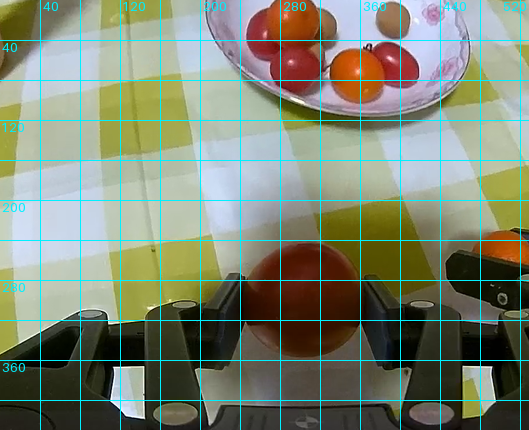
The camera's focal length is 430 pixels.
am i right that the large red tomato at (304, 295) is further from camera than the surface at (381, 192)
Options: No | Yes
No
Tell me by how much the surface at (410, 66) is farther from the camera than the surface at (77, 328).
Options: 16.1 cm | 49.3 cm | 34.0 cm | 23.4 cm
16.1 cm
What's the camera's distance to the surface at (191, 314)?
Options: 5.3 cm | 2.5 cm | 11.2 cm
11.2 cm
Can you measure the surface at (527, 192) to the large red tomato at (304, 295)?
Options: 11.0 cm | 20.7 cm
20.7 cm
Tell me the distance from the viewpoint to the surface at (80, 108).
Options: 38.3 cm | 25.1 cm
25.1 cm
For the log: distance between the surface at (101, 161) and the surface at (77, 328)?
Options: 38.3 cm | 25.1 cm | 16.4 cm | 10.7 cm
16.4 cm
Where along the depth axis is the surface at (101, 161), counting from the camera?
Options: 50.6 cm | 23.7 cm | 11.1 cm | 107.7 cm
23.7 cm
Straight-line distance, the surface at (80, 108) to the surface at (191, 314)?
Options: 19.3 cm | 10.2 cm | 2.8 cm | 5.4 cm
19.3 cm
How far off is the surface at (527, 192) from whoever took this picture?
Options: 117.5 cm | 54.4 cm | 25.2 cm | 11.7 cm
25.2 cm
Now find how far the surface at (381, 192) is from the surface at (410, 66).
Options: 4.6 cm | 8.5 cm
8.5 cm
